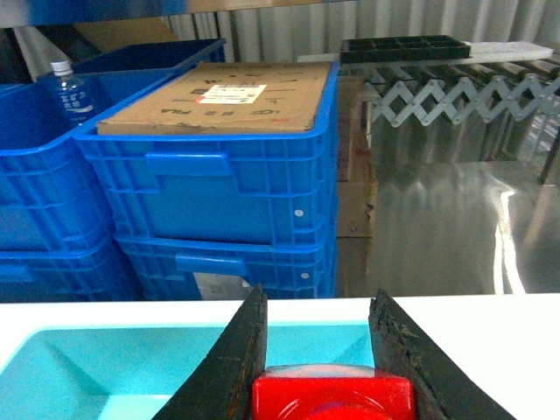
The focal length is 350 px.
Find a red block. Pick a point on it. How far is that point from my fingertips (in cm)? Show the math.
Where the fingertips would meet: pixel (316, 297), depth ≈ 10.1 cm
Red block: pixel (332, 395), depth ≈ 6.9 cm
Forward = object depth − fingertip depth = 6.9 − 10.1 = -3.2 cm
Right of the fingertips ≈ 0.0 cm
Down from the fingertips ≈ 1.2 cm
Total distance = √(forward² + right² + down²) = √((-3.2)² + 0.0² + 1.2²) = 3.4 cm
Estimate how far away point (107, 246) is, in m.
0.518
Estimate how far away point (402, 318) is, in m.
0.084
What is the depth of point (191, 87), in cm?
62.9
